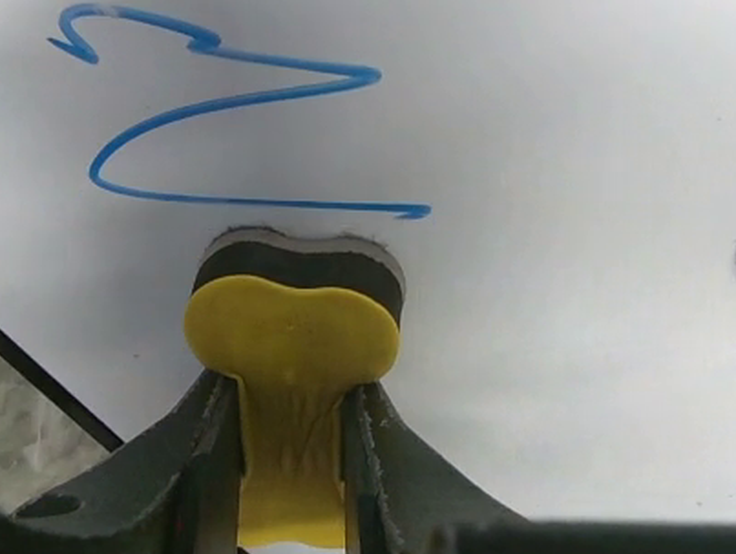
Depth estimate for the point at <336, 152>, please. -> 12.2 cm.
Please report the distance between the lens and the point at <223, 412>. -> 11.0 cm.
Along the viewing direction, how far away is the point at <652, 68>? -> 11.3 cm.
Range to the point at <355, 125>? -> 12.0 cm.
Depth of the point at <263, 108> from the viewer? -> 11.9 cm.
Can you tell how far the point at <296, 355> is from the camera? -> 12.4 cm.
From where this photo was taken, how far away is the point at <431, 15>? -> 11.0 cm.
